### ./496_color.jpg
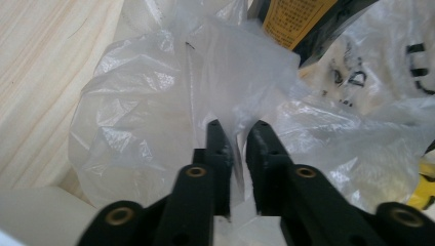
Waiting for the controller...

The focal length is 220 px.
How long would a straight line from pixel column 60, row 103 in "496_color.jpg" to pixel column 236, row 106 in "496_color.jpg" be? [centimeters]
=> 15
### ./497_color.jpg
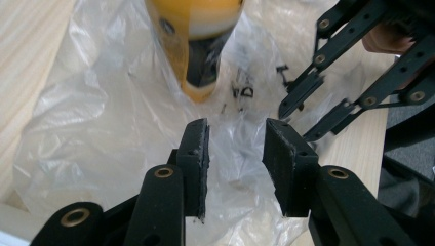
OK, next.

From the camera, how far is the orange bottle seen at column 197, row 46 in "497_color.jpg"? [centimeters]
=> 14
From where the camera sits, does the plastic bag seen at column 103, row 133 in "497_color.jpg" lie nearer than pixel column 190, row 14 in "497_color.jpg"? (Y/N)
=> N
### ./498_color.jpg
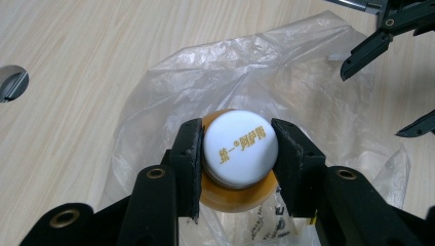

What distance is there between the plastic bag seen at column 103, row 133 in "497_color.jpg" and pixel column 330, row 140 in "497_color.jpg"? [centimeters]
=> 24
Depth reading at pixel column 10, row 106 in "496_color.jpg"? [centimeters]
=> 17
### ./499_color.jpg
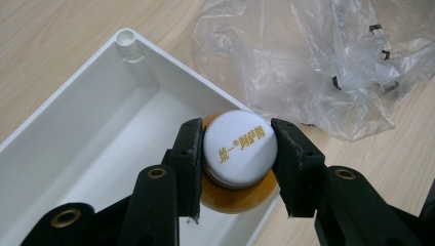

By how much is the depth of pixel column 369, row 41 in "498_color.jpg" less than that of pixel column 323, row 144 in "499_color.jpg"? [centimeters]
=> 8
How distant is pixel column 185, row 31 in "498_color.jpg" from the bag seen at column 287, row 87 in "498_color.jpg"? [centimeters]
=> 15
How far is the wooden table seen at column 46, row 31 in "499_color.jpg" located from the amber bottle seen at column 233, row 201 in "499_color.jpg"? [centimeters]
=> 34
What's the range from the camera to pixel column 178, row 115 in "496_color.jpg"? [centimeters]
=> 16
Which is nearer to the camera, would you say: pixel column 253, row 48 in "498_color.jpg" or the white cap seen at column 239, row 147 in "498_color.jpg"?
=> white cap seen at column 239, row 147 in "498_color.jpg"
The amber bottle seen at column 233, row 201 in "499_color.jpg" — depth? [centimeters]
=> 10
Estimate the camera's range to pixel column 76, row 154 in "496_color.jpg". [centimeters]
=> 16
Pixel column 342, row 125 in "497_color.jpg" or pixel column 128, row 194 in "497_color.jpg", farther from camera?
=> pixel column 128, row 194 in "497_color.jpg"
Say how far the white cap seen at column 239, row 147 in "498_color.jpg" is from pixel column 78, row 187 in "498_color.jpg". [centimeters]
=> 22
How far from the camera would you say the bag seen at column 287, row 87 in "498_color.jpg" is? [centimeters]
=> 27
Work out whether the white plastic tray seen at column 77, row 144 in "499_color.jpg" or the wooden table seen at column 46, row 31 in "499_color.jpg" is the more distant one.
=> wooden table
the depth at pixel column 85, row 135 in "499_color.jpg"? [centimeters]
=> 24
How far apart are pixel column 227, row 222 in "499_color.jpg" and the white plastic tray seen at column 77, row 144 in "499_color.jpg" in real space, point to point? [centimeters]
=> 18
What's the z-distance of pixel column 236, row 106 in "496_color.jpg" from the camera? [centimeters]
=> 10
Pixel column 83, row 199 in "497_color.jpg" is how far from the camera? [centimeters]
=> 19
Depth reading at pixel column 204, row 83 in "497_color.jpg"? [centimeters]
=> 19
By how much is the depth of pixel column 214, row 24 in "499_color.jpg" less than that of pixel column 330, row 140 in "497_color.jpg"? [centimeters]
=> 5
